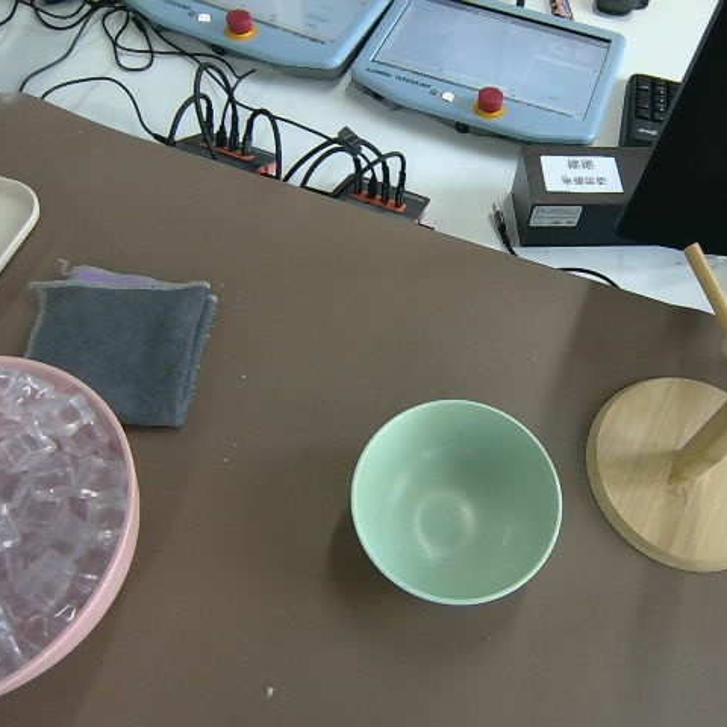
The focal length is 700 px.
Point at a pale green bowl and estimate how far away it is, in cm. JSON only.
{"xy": [456, 499], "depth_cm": 48.9}
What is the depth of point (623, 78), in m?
0.90
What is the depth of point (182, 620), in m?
0.45
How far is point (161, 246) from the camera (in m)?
0.58
